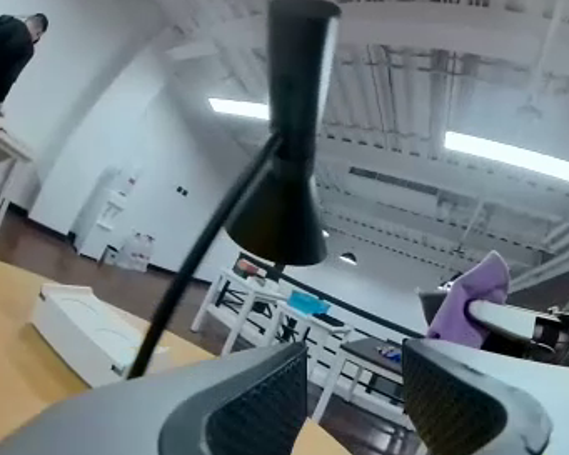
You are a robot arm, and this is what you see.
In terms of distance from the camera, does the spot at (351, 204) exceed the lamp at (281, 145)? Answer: yes
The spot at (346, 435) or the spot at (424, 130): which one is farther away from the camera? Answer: the spot at (424, 130)
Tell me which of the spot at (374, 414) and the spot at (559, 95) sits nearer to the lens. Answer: the spot at (559, 95)
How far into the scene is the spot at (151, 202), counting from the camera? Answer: 3.69 metres
